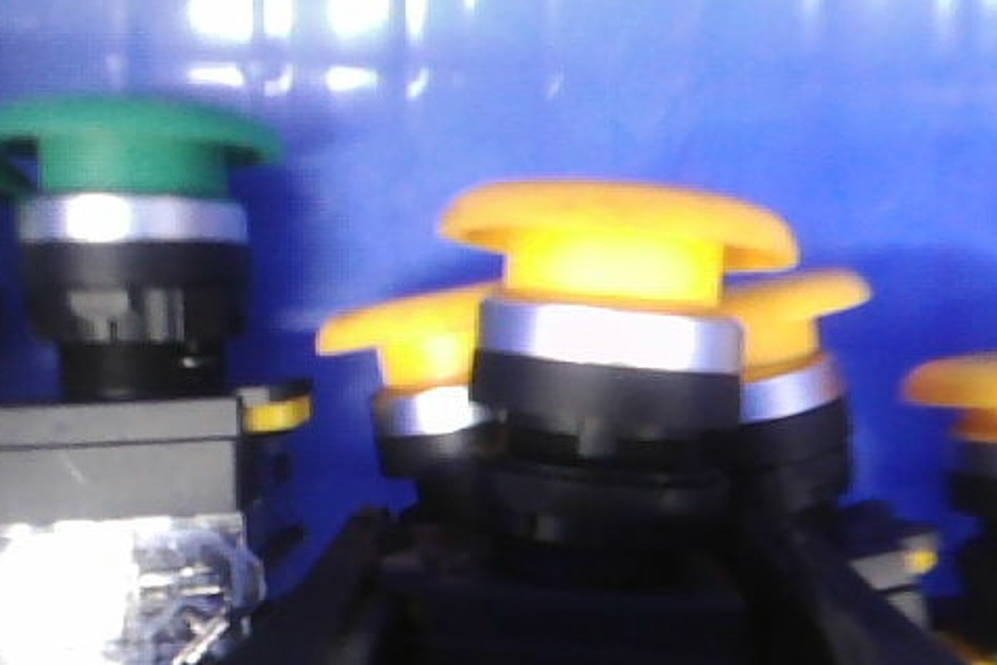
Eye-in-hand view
### how long is the orange-yellow round-capped button at column 582, row 241
0.040 meters, roughly.

### width of the orange-yellow round-capped button at column 582, row 241?
Just about 0.013 meters.

